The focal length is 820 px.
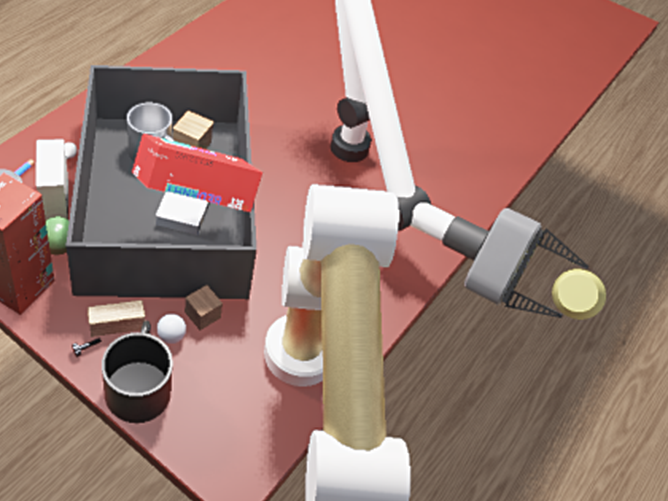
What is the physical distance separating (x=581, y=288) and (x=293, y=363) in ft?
1.27

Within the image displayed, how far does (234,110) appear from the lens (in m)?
1.41

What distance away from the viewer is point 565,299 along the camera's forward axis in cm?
112.9

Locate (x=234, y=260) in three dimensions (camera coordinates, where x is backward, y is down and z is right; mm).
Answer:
(-1138, 14, -138)

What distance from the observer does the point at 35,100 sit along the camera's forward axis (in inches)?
94.95

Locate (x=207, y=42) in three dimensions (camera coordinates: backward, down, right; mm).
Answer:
(-1570, -410, -247)

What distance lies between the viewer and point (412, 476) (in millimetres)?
1897

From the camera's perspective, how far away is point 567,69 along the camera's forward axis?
5.533 feet

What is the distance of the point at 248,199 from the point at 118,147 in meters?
0.33

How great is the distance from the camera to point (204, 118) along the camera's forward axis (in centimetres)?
136.2

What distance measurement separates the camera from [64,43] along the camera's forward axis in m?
2.60

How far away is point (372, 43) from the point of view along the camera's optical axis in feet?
3.97

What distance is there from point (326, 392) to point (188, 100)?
753 millimetres

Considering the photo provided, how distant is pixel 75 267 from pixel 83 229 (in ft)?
0.43

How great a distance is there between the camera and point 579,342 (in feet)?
7.22

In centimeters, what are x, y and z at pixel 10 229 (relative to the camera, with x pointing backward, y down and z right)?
(-99.7, -2.4, -40.9)
